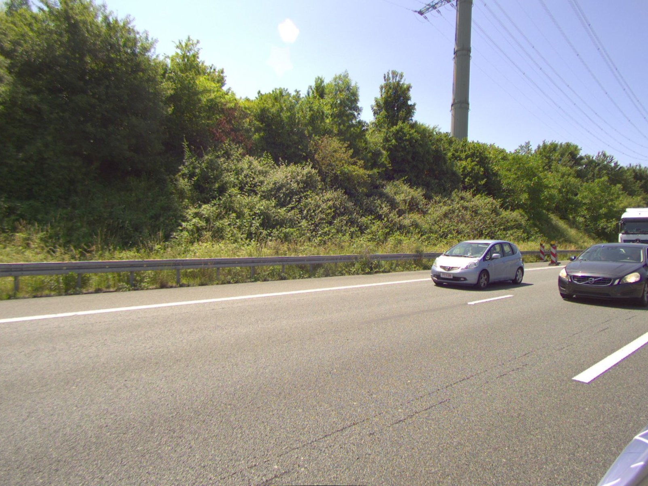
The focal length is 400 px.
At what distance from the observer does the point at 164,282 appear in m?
11.9

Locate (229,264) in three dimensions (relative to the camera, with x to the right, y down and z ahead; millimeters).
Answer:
(-3185, 703, 13541)

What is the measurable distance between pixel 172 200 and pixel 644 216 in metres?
31.6

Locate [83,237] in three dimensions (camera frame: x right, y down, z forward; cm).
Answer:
(-836, -19, 1397)

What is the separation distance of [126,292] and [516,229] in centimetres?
3115

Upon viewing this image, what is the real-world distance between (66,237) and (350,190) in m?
16.2

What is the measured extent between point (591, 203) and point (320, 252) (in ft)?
171

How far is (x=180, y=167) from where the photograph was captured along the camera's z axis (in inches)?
779

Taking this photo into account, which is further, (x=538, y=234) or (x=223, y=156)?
(x=538, y=234)

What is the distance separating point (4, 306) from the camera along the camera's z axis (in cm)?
834

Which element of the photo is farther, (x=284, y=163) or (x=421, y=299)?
(x=284, y=163)

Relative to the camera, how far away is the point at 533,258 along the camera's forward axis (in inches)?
1110

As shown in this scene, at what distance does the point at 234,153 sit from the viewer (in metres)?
22.8

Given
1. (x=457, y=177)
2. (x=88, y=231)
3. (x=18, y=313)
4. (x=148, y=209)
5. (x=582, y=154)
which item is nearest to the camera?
(x=18, y=313)

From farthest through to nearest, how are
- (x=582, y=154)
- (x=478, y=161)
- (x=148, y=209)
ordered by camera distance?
(x=582, y=154) → (x=478, y=161) → (x=148, y=209)

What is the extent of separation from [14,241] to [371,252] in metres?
13.4

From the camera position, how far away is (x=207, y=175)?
2025cm

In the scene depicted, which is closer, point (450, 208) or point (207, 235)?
point (207, 235)

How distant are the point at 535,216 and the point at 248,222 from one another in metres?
34.1

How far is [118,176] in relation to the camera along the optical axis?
18.9 meters

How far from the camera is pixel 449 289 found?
11.7 m

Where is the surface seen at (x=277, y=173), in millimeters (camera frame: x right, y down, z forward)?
(-2599, -3767, 22480)

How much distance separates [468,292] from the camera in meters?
11.1
